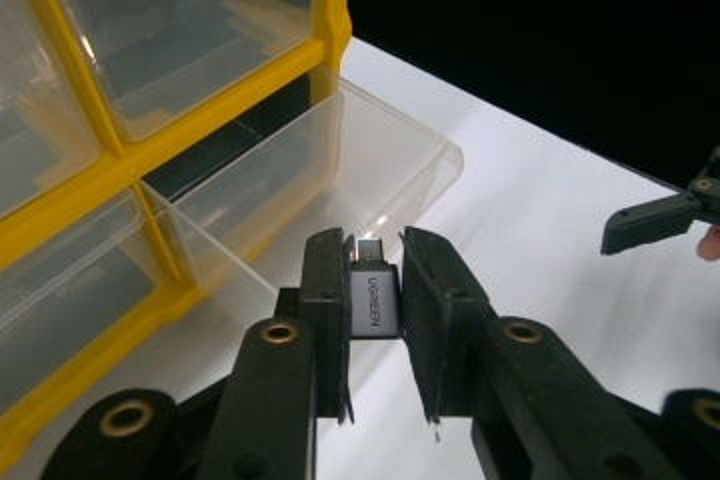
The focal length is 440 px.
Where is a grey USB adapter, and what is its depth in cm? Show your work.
Location: (373, 273)
Edge pixels: (375, 239), (375, 337)
Apparent size = 337 - 239 = 98 px
Actual size ≈ 2.2 cm
Distance from the camera = focal length * actual size / apparent size = 440 * 2.2 / 98 = 9.9 cm
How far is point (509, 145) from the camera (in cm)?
36.4
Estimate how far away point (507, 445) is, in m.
0.07
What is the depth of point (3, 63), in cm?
13.2
